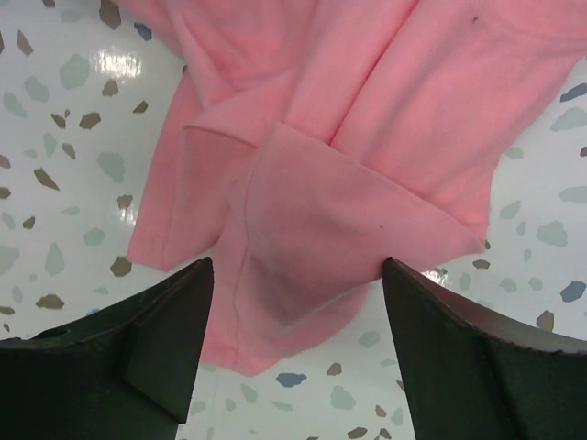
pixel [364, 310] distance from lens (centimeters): 22.8
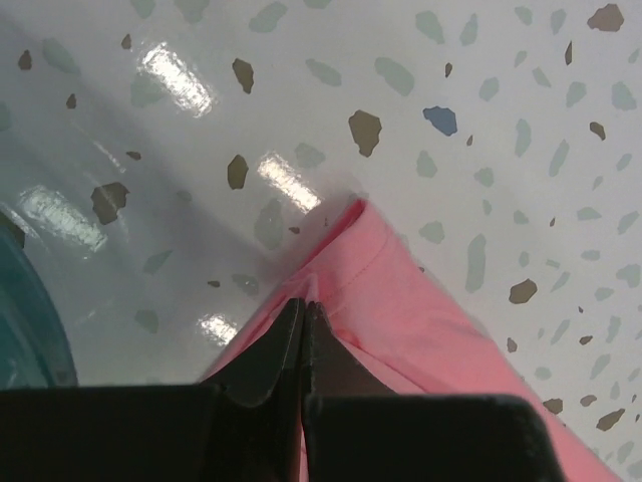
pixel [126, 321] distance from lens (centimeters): 16.2
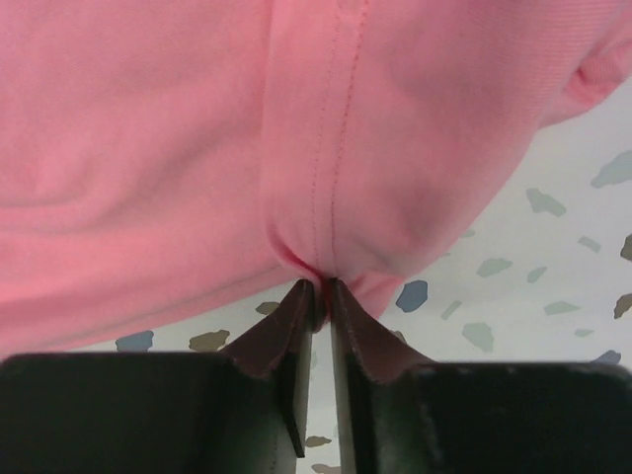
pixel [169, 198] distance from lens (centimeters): 13.8
